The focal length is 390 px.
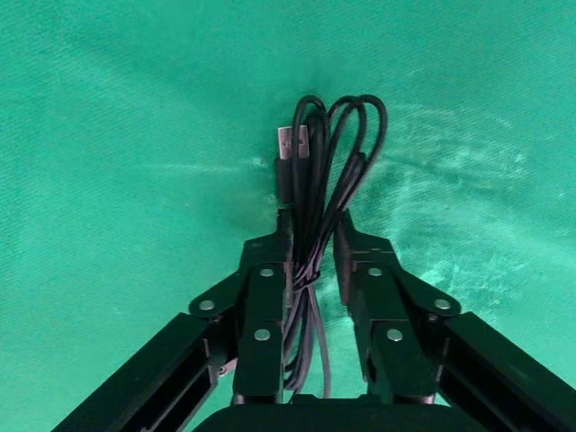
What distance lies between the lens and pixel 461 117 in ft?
0.540

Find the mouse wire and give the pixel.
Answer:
[330, 135]

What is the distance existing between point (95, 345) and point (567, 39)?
0.789 ft

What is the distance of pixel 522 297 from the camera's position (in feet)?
0.636

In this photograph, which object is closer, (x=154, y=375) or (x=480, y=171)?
(x=154, y=375)

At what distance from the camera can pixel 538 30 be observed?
15.7 centimetres

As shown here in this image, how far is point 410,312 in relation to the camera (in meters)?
0.103

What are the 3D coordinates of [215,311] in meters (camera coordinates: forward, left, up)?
(0.097, 0.018, -0.024)

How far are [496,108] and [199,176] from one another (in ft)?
0.419

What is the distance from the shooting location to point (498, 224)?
18.1 centimetres

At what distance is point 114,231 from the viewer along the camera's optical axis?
163mm

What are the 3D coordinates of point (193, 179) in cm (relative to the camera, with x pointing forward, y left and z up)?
(16.0, 3.8, 1.5)

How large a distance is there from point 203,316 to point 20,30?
0.124 meters

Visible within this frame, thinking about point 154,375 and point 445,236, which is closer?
point 154,375

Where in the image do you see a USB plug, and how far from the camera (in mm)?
(286, 142), 158 mm

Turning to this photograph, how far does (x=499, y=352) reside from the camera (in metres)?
0.083

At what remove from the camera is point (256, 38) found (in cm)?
14.8

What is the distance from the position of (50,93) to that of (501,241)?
0.201 m

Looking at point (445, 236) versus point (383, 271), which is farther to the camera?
point (445, 236)
